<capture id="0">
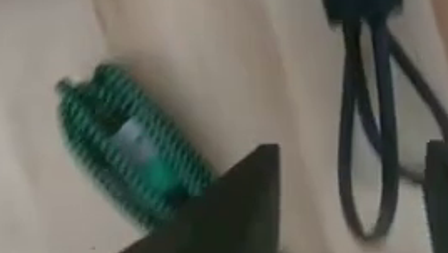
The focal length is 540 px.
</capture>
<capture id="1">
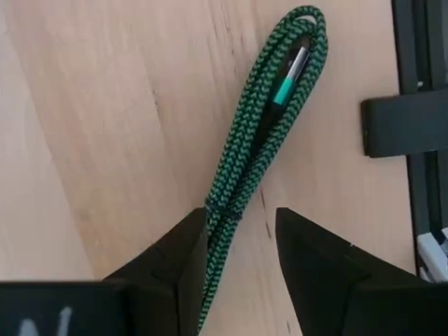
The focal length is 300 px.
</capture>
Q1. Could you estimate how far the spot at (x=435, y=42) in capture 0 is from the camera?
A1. 12.7 cm

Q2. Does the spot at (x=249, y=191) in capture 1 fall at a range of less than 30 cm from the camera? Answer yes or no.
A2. yes

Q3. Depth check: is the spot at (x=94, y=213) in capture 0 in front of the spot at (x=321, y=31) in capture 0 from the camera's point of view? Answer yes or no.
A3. no

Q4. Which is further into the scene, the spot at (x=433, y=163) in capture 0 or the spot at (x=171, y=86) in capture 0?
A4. the spot at (x=171, y=86) in capture 0

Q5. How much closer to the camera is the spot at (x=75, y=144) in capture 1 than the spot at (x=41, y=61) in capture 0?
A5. 4.8 cm

